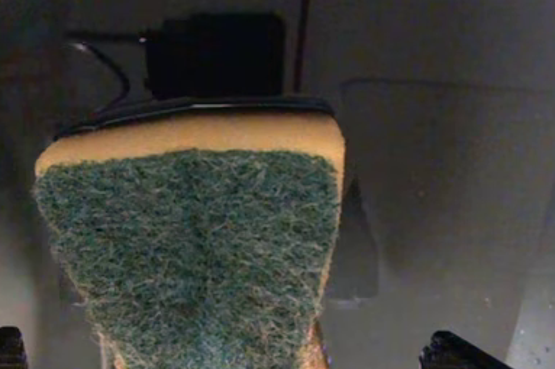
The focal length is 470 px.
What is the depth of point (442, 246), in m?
0.110
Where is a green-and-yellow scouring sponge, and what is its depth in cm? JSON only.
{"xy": [192, 261], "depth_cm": 7.6}
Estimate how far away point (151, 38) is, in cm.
9.5
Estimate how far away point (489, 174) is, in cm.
10.5
